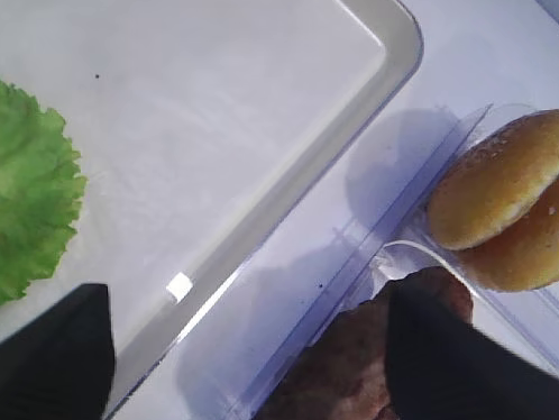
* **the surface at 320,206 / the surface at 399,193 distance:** 5.4 cm
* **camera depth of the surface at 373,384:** 21.2 cm
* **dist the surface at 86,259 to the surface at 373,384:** 15.2 cm
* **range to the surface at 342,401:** 21.3 cm
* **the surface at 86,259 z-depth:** 27.4 cm
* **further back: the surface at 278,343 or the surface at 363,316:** The surface at 278,343
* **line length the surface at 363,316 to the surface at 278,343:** 7.3 cm
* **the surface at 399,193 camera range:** 34.3 cm
